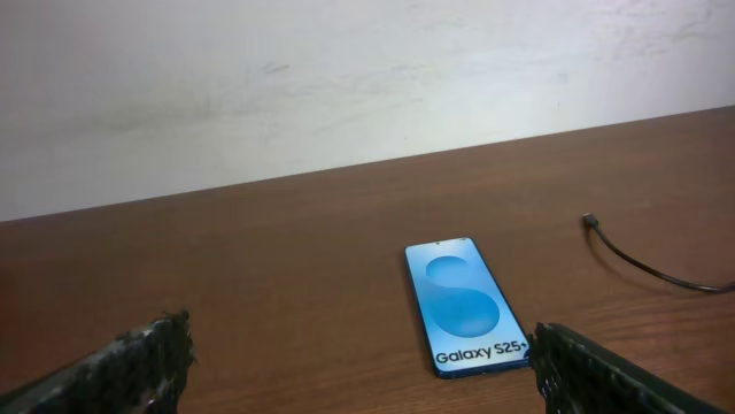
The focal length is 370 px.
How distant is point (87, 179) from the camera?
0.603 m

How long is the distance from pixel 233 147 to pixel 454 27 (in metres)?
0.391

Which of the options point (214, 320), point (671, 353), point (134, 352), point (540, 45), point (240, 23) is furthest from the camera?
point (540, 45)

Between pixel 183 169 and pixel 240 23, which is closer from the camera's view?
pixel 240 23

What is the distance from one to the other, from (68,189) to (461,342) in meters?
0.662

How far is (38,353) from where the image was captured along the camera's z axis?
350 millimetres

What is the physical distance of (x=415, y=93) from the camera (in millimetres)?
595

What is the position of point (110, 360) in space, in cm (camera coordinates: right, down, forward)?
(-5.0, 2.9, 7.1)

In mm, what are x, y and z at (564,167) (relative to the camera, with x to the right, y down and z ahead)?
(286, -60, 542)

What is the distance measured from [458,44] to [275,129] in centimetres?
31.5

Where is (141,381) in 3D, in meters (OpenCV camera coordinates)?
(-0.049, 0.037, 0.079)

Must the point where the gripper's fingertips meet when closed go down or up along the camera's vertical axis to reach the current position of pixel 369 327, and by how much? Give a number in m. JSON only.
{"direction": "down", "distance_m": 0.070}

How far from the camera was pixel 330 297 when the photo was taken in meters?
0.367

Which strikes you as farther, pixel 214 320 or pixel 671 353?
pixel 214 320

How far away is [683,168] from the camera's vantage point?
0.497 metres

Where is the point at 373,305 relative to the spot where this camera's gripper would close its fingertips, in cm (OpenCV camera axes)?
(0.6, 5.7, 25.5)

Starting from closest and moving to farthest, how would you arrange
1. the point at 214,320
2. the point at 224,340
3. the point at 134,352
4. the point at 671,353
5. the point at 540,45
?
the point at 134,352 → the point at 671,353 → the point at 224,340 → the point at 214,320 → the point at 540,45

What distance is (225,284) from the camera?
40.4 centimetres

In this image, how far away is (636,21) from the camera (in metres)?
0.579

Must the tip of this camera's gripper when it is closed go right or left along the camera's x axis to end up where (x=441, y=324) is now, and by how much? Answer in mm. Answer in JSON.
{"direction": "right", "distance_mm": 62}

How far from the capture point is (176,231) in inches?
20.45

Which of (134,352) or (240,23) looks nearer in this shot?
(134,352)

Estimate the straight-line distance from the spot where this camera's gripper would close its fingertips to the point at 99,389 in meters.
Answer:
0.056

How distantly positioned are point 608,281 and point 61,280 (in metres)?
0.604

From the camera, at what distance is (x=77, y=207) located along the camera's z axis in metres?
0.623

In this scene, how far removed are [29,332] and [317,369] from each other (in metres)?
0.314

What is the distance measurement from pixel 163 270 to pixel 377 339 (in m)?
0.282
